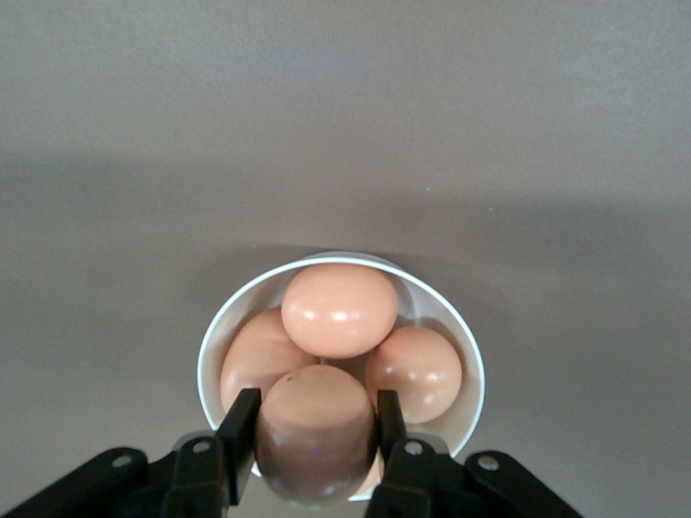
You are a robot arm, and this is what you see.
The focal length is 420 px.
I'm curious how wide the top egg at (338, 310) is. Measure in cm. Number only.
4.7

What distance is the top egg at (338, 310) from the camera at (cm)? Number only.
15.8

